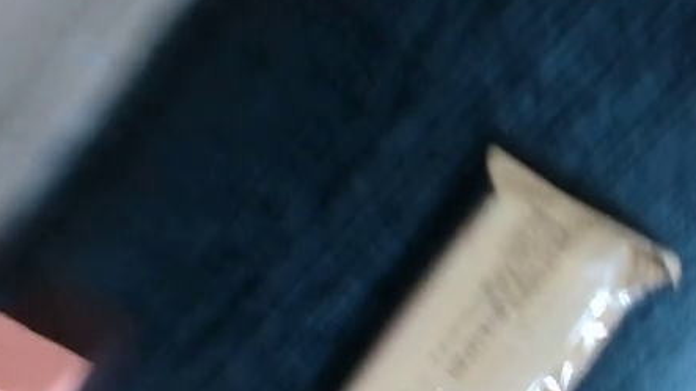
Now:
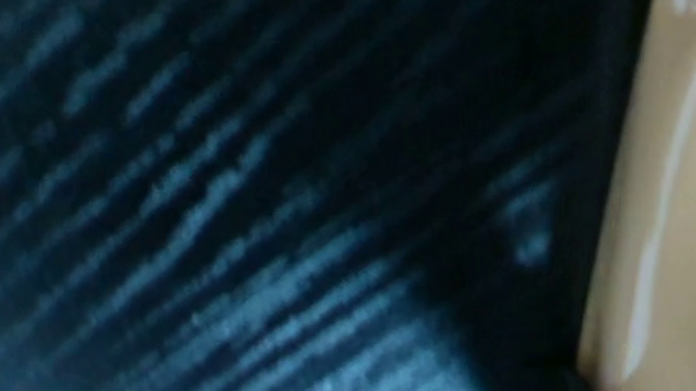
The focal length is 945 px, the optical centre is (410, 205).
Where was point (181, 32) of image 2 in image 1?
[347, 39]
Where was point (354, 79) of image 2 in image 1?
[413, 42]
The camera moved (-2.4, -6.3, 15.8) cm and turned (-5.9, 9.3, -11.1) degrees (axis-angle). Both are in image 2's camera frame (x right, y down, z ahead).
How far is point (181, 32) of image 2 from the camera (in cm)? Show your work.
Match in image 1: (347, 39)
Lens distortion: small
Corrected for the turn = (347, 39) rotated by (5.9, -9.3, 11.1) degrees = (232, -93)
Parallax in y = -93 - 32 = -125 px
Pixels from centre = -93 - 205 = -298 px
Depth = (focal length × move down - pixels from centre × move ahead) / parallax = (945 × (-6.3) - (-298) × 15.8) / (-125) = (-5953.5 - (-4708.4)) / (-125) = -1245.1 / (-125) = 10.0 cm
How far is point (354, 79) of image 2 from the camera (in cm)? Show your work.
Match in image 1: (413, 42)
Lens distortion: small
Corrected for the turn = (413, 42) rotated by (5.9, -9.3, 11.1) degrees = (300, -74)
Parallax in y = -74 - 79 = -153 px
Pixels from centre = -74 - 205 = -279 px
Depth = (focal length × move down - pixels from centre × move ahead) / parallax = (945 × (-6.3) - (-279) × 15.8) / (-153) = (-5953.5 - (-4408.2)) / (-153) = -1545.3 / (-153) = 10.1 cm
